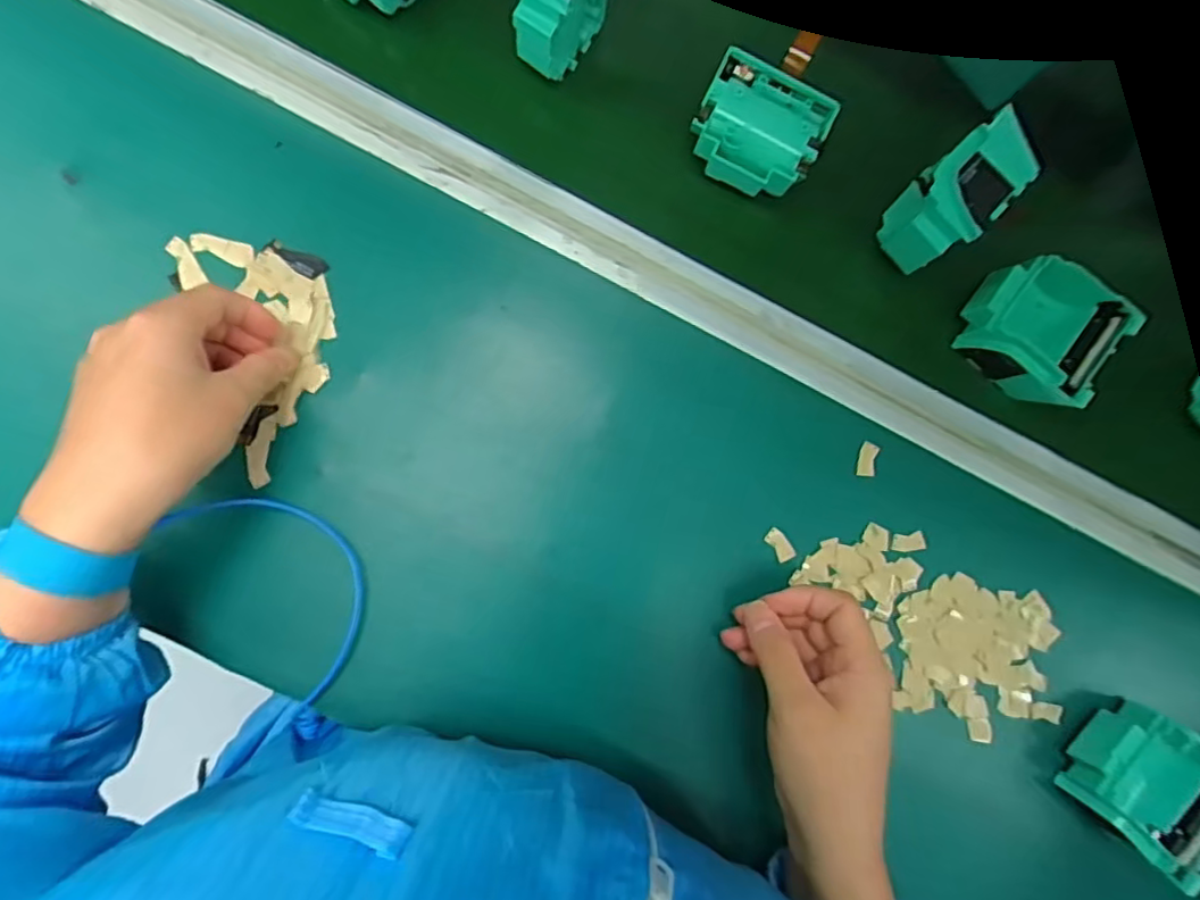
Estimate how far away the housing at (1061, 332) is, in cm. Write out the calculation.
Endpoints: (961, 309), (1092, 399)
True size ~ 9.5 cm
Apparent size = sqrt((1092 - 961)**2 + (399 - 309)**2) = 159 px
Focal length ~ 670 px
Distance = focal length * true size / apparent size = 670 * 9.5 / 159 = 40.0 cm
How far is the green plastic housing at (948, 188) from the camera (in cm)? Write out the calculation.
Endpoints: (886, 256), (1027, 137)
True size ~ 10.5 cm
Apparent size = sqrt((1027 - 886)**2 + (256 - 137)**2) = 185 px
Distance = focal length * true size / apparent size = 670 * 10.5 / 185 = 38.0 cm
